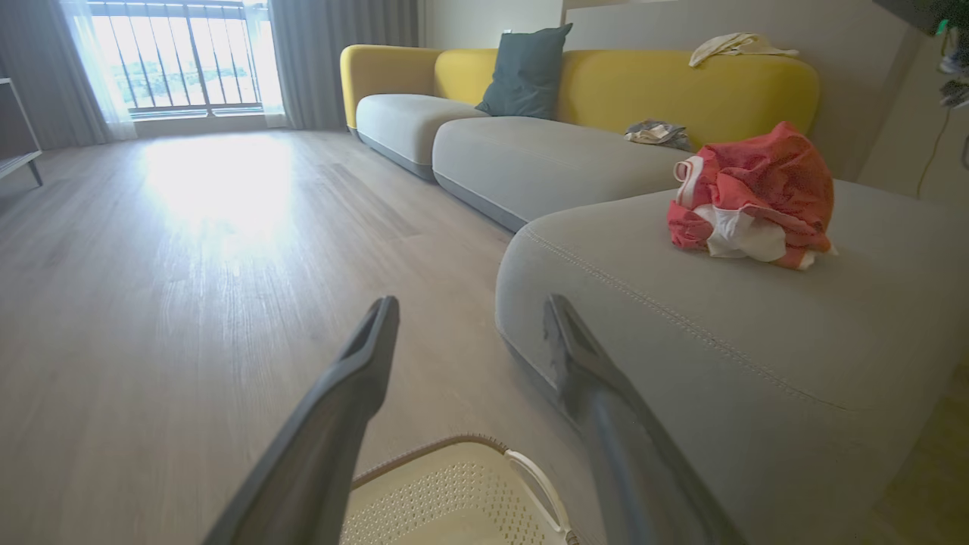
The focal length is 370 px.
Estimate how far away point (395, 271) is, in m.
1.156
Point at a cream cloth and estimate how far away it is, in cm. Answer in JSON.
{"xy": [737, 44], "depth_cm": 123.6}
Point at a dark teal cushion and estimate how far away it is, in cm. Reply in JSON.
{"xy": [526, 72], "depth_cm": 175.3}
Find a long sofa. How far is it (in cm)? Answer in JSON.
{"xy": [666, 94], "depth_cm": 133.2}
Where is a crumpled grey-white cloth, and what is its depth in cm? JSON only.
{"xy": [655, 133], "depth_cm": 120.6}
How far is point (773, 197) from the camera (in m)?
0.470
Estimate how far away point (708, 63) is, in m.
1.234
